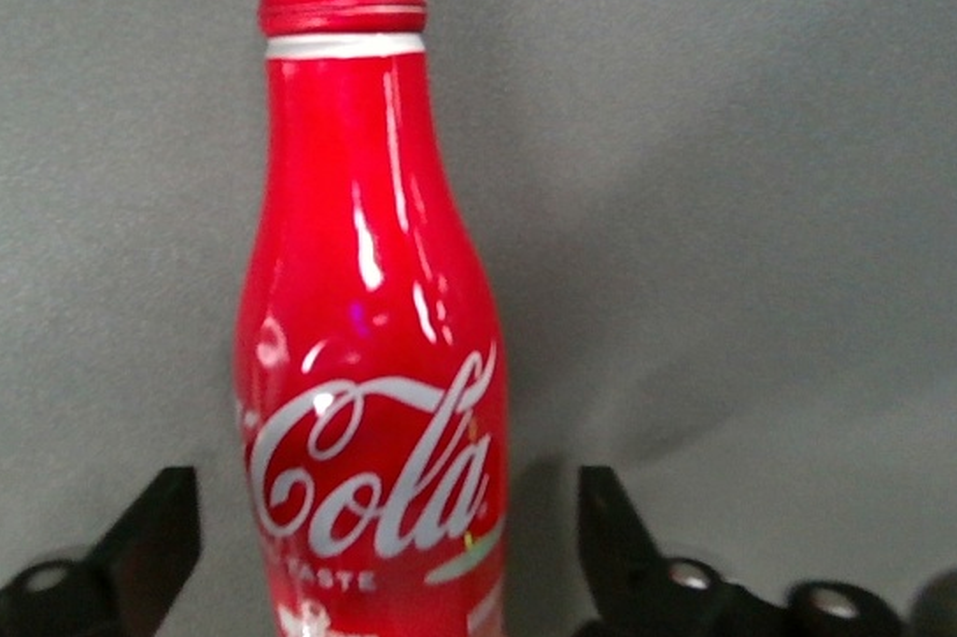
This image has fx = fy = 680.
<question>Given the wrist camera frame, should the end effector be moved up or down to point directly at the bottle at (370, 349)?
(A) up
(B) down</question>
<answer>A</answer>
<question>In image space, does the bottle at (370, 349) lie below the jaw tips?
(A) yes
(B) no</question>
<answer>B</answer>
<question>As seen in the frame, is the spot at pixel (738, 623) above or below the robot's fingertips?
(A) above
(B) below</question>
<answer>B</answer>
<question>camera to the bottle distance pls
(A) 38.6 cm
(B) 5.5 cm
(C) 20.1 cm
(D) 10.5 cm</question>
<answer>D</answer>
